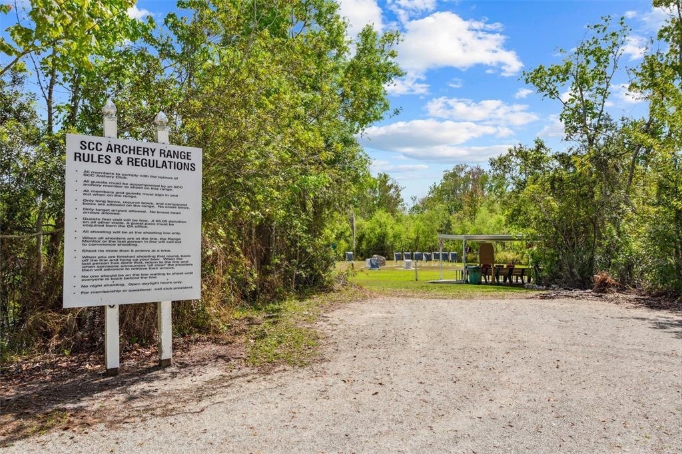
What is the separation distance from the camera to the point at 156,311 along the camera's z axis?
23.0 ft

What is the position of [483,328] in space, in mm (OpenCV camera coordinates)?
(2471, 1765, 8703)

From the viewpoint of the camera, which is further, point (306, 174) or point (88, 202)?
point (306, 174)

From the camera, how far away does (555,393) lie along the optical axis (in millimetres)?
5195

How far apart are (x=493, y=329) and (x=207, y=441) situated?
6000 millimetres

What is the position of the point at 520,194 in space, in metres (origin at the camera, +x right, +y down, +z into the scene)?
(6.32, -1.14, 17.62)

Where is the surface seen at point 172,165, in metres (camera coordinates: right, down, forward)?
(-1.97, -0.72, 5.88)

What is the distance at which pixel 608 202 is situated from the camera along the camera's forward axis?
15695 mm

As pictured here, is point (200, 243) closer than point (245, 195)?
Yes

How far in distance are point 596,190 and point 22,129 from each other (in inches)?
627

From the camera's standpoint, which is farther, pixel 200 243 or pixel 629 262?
pixel 629 262

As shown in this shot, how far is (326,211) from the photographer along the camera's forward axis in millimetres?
13180

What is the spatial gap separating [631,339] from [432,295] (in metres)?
6.33

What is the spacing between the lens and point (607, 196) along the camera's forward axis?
15.8 metres

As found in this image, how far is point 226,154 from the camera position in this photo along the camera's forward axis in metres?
7.33

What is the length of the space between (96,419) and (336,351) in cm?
334

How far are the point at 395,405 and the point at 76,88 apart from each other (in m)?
6.36

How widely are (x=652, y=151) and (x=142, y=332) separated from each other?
1464 centimetres

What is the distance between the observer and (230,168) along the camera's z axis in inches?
296

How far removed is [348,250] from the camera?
98.9ft

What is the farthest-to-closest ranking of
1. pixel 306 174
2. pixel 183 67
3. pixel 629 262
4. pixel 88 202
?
1. pixel 629 262
2. pixel 306 174
3. pixel 183 67
4. pixel 88 202

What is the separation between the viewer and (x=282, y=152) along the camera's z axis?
8.02 metres

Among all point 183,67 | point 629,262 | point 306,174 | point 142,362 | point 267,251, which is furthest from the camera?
point 629,262
